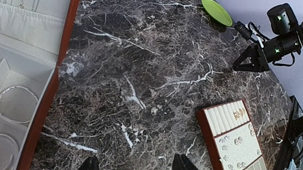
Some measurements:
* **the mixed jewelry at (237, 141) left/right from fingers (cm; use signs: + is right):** 21
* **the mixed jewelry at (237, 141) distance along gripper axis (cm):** 16
